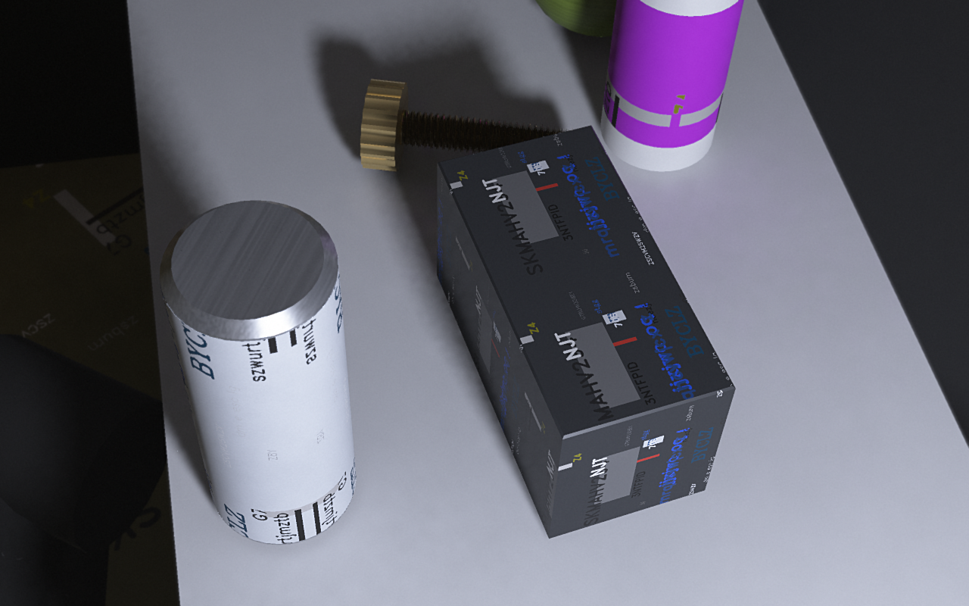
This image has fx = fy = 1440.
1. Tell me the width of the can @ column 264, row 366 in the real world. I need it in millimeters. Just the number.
51
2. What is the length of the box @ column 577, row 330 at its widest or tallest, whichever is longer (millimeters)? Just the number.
145
